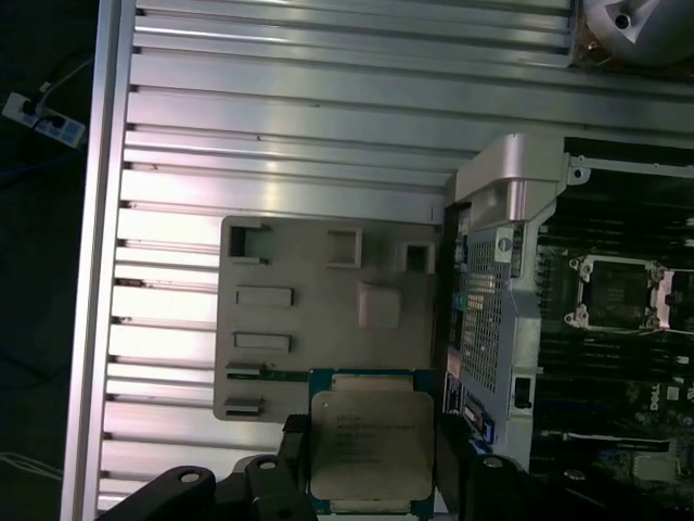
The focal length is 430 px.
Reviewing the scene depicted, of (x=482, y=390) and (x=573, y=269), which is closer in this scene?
(x=482, y=390)

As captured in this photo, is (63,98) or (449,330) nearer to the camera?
(449,330)

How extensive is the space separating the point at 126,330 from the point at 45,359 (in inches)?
41.03

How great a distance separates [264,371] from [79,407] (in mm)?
193

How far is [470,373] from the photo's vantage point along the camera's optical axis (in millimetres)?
358

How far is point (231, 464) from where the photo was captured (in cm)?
44.1

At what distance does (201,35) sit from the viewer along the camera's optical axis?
43.9 centimetres

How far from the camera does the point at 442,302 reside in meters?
0.43

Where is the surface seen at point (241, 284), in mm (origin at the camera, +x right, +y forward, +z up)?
(-104, 431, -18)

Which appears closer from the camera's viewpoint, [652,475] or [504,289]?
[504,289]

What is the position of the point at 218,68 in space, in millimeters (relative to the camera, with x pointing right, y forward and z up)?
(-130, 439, 203)

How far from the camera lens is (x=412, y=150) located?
0.44 m

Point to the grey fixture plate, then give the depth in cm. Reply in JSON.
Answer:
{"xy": [325, 315], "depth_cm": 43.5}

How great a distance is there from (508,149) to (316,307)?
0.24 meters

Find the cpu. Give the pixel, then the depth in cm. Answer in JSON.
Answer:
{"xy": [372, 443], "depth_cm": 14.8}

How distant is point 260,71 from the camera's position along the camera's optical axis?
1.444 ft

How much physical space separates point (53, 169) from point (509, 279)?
1.36m

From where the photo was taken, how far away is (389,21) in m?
0.44

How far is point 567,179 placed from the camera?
0.916 feet
